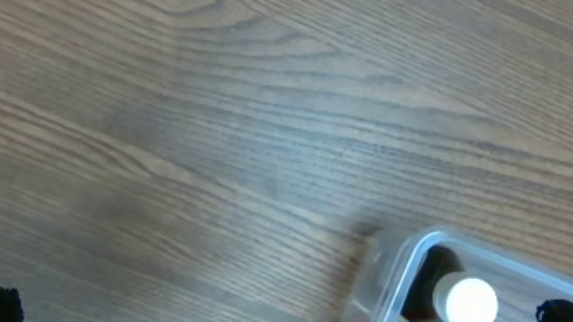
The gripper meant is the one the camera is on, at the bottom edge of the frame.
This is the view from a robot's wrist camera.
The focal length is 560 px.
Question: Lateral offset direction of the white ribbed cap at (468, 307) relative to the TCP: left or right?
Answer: Right

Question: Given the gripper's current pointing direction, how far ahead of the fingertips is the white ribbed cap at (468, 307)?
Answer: About 15.7cm

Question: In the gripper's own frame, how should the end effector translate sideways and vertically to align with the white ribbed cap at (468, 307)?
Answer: Right 10.4cm, down 15.1cm

